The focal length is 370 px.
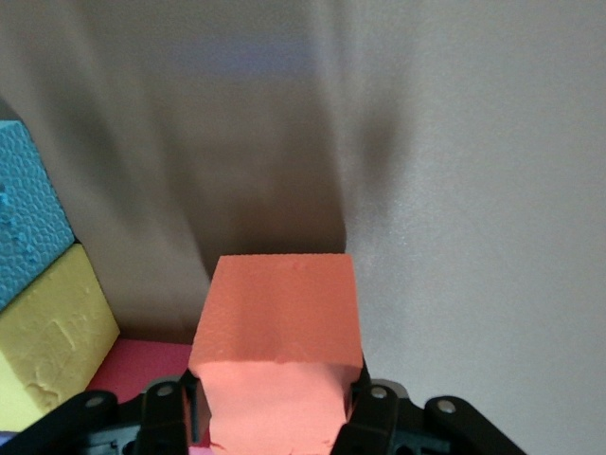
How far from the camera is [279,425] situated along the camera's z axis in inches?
5.47

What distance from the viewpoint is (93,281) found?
18.8cm

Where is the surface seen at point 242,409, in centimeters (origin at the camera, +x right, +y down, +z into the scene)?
(-2.3, 6.5, 13.4)

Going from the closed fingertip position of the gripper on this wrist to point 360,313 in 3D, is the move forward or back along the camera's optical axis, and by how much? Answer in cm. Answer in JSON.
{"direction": "forward", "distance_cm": 2.9}

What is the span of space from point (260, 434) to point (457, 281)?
0.113 m

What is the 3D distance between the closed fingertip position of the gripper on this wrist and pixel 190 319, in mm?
66

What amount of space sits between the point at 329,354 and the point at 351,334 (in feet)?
0.038

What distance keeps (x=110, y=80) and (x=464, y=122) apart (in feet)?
0.438

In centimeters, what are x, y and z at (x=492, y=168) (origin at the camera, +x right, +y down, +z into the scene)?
(7.5, -2.6, 14.7)

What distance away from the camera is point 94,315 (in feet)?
0.620

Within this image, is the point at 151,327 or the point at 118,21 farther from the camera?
the point at 151,327

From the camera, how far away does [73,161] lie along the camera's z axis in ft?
0.504

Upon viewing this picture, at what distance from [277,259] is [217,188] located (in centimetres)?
4.0

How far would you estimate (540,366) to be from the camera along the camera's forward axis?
0.686 feet

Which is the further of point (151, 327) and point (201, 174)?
point (151, 327)

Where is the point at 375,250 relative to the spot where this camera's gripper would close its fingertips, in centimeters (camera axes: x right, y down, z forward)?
(4.3, -5.3, 0.7)

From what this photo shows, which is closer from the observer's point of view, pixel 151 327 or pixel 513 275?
pixel 513 275

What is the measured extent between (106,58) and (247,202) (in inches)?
2.92

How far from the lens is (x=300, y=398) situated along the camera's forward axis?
0.130 metres

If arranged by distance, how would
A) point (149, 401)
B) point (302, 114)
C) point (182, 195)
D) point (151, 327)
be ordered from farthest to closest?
point (151, 327), point (182, 195), point (302, 114), point (149, 401)

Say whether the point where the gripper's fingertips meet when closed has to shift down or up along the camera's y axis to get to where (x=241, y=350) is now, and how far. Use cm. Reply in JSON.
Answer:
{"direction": "up", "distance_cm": 2.2}

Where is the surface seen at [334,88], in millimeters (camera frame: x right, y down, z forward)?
(10, -52, 134)

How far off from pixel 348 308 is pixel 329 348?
20 mm

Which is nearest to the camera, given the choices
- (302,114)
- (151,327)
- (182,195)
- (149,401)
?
(149,401)

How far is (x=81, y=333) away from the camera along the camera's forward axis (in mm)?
180

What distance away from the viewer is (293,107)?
13.8 cm

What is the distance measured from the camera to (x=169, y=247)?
0.575 feet
